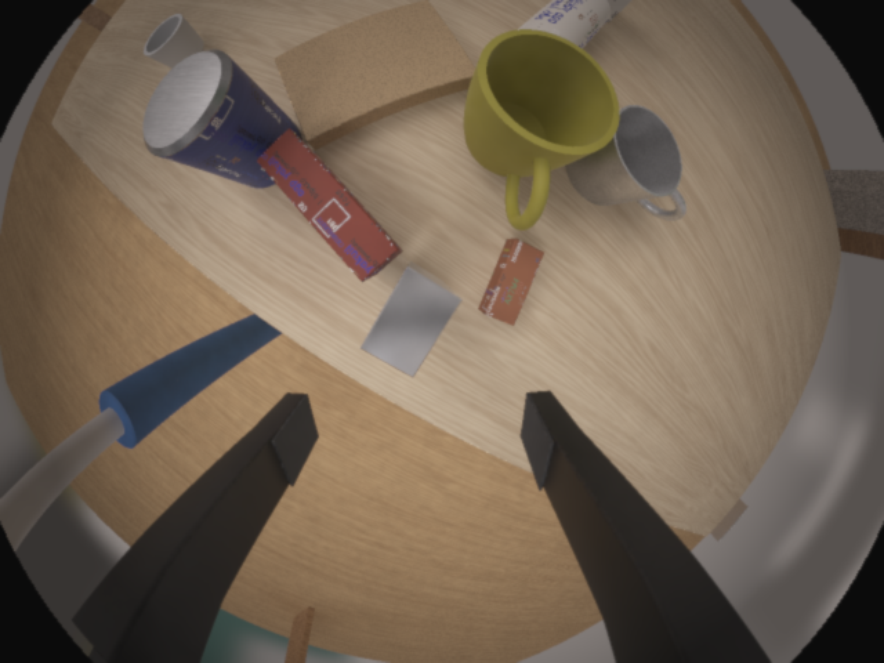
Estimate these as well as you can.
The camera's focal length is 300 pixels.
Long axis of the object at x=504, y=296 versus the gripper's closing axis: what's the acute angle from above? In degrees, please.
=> 67
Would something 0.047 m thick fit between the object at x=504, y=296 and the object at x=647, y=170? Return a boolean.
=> True
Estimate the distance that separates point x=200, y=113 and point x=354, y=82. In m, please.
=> 0.130
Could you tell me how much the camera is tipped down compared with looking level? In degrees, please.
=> 74
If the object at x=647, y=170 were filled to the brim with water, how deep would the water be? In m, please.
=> 0.071
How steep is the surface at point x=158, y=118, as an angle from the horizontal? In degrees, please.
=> 0
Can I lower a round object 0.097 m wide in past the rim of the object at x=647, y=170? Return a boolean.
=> False
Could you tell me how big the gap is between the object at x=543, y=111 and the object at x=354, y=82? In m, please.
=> 0.014
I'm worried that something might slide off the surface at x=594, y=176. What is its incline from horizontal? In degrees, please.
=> 90
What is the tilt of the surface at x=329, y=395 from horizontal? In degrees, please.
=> 0
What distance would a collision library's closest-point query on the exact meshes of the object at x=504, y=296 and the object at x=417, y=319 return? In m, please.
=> 0.035
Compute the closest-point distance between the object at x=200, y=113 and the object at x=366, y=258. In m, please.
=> 0.009
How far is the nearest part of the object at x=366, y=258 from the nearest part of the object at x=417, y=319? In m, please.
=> 0.010
